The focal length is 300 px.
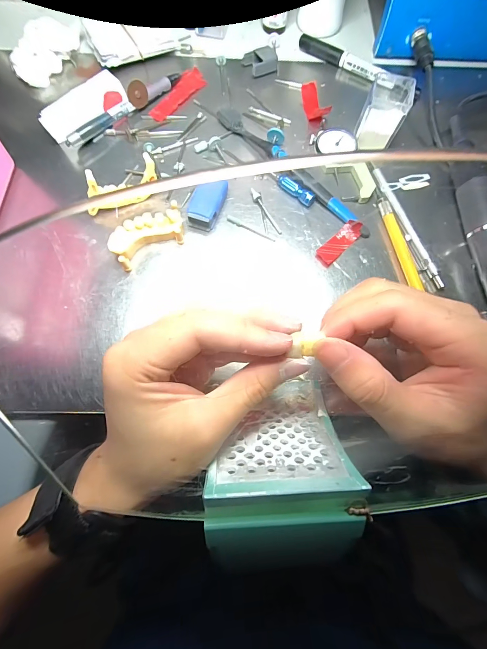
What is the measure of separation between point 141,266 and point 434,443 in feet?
0.74

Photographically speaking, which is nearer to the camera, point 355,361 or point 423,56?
point 355,361

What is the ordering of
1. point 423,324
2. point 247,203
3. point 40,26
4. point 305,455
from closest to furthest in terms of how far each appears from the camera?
point 423,324 < point 305,455 < point 247,203 < point 40,26

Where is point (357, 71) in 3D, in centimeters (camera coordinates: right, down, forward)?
(12.1, -26.8, 32.1)

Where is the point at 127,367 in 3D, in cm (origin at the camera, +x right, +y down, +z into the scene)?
(-5.3, 1.9, 13.7)

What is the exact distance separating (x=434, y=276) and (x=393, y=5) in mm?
282

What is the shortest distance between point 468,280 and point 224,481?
0.26 m

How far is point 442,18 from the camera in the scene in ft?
1.00

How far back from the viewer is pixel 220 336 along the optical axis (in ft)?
0.45

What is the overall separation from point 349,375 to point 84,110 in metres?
0.33

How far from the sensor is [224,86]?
1.021ft

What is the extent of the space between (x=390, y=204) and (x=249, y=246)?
12.8 cm

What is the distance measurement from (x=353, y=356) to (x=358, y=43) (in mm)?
397

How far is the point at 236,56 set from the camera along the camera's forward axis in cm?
32.5

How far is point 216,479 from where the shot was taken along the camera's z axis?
0.473 ft

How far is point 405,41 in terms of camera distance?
1.041 ft

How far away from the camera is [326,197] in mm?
269

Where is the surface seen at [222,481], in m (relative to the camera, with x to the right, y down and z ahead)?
(-0.010, 0.074, 0.143)

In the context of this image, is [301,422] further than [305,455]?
Yes

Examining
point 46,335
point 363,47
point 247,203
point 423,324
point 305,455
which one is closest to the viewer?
point 423,324

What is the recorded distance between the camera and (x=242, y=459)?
6.23 inches

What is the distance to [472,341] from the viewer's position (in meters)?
0.13

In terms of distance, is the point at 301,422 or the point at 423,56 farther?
the point at 423,56
